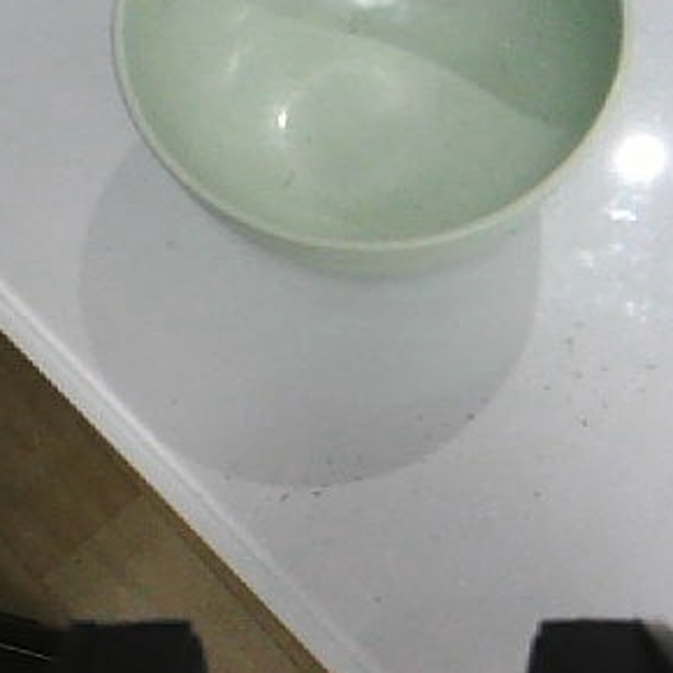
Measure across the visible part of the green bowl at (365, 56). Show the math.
True span ≈ 12.7 cm
Edge pixels: (117, 61), (618, 61)
Span in the image = 618 − 117 = 501 px
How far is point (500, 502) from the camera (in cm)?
31.7
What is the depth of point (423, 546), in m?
0.314
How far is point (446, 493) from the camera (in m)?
0.319
